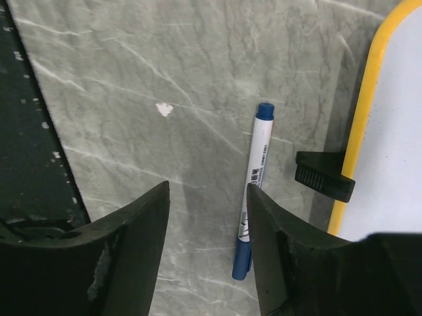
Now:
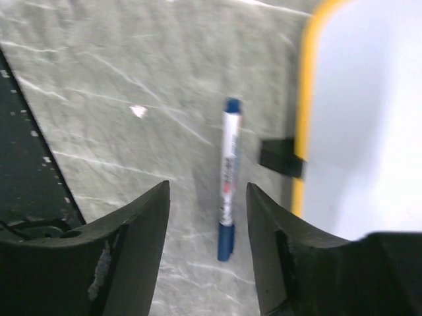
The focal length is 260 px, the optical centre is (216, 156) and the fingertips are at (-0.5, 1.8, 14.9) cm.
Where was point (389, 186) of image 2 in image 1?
out of view
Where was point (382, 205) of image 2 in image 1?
out of view
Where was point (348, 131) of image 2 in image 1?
[410, 151]
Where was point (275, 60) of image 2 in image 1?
[326, 63]
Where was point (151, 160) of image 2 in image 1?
[173, 164]
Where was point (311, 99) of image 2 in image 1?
[368, 111]
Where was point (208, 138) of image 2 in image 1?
[238, 146]
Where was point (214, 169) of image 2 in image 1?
[241, 180]
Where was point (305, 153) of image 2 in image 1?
[353, 171]
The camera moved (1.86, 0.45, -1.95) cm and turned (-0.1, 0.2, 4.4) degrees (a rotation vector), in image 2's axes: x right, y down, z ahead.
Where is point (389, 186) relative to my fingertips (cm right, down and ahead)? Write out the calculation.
Match in image 1: out of view, so can't triangulate
Depth by eye ≈ 13.5 cm
Right of the camera = (x - centre x) × depth / focal length = (389 - 216) × 13.5 / 260 = 9.0 cm
Down from the camera = (y - centre y) × depth / focal length = (186 - 156) × 13.5 / 260 = 1.6 cm
From the fingertips = (right, down, depth) - fingertips = (9.0, 1.6, 13.5) - (-0.5, 1.8, 14.9) = (9.5, -0.2, -1.4) cm
Between the fingers? no
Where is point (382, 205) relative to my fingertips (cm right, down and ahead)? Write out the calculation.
Match in image 1: out of view, so can't triangulate
Depth by eye ≈ 14.1 cm
Right of the camera = (x - centre x) × depth / focal length = (382 - 216) × 14.1 / 260 = 9.0 cm
Down from the camera = (y - centre y) × depth / focal length = (205 - 156) × 14.1 / 260 = 2.7 cm
From the fingertips = (right, down, depth) - fingertips = (9.0, 2.7, 14.1) - (-0.5, 1.8, 14.9) = (9.5, 0.9, -0.8) cm
Between the fingers? no
